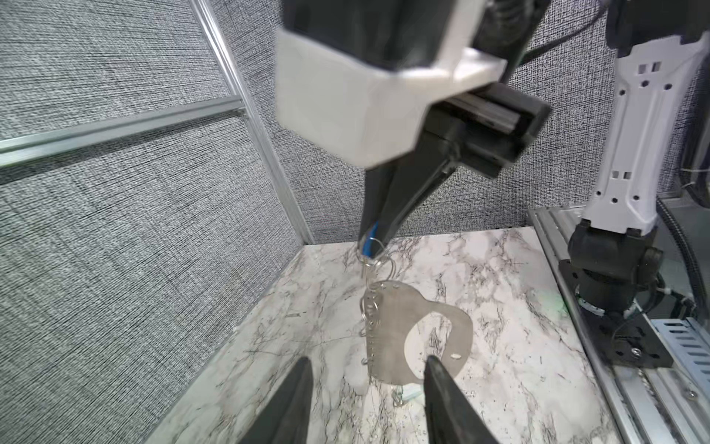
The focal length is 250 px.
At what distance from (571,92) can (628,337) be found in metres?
0.46

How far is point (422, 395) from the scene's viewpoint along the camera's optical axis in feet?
1.16

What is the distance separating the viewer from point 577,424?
0.966ft

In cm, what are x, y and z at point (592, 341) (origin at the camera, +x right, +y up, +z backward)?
(33.2, -15.4, -36.2)

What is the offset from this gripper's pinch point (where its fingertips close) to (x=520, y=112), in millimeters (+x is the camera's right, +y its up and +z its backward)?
(66, 96, -10)

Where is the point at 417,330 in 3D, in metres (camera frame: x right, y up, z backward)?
(0.098, -0.180, -0.466)

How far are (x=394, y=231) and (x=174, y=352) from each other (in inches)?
25.05

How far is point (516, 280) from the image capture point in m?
0.49

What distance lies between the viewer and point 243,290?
70.5cm

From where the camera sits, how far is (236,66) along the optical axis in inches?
27.67

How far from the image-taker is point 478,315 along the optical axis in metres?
0.45

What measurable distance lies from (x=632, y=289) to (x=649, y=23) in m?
0.31

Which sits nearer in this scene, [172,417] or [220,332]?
[172,417]

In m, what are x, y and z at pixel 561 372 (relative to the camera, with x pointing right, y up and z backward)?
(0.273, -0.187, -0.344)

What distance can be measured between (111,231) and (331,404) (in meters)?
0.50

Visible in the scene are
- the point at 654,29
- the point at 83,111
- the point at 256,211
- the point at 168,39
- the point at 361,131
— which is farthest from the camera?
the point at 256,211

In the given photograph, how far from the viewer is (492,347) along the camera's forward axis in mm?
399

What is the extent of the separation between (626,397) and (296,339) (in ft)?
1.73

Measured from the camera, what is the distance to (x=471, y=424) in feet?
0.20

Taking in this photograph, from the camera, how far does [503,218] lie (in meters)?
0.70

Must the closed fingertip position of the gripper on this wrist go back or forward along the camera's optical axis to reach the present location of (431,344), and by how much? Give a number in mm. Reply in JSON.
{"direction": "forward", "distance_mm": 342}

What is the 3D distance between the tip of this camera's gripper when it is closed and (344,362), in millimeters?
407

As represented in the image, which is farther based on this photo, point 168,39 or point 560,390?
point 168,39

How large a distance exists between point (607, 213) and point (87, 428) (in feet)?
2.80

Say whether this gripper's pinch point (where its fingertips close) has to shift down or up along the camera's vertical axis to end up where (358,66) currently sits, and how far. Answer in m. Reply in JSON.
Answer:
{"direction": "up", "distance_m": 0.080}

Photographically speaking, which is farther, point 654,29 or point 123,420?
point 123,420

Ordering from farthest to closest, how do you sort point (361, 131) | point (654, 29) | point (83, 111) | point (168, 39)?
1. point (168, 39)
2. point (83, 111)
3. point (654, 29)
4. point (361, 131)
